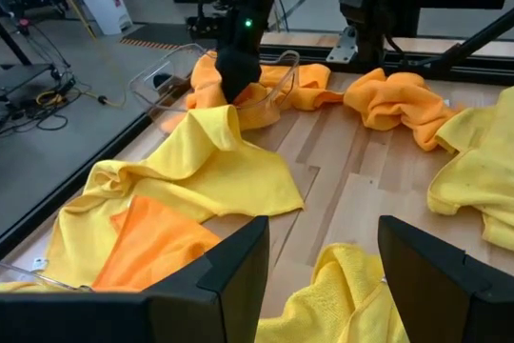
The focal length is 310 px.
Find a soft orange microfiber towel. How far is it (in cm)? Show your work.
Position in the image: (394, 100)
Edge pixels: (351, 84), (444, 121)
Apparent size = sqrt((444 - 351)^2 + (121 - 84)^2) = 100 px
True size ≈ 15.7 cm
Distance = focal length * true size / apparent size = 310 * 15.7 / 100 = 48.7 cm
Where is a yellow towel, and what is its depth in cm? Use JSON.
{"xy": [513, 175], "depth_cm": 36.1}
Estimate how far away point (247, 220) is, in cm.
40.7
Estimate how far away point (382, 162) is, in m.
0.452
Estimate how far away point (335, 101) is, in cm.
55.5
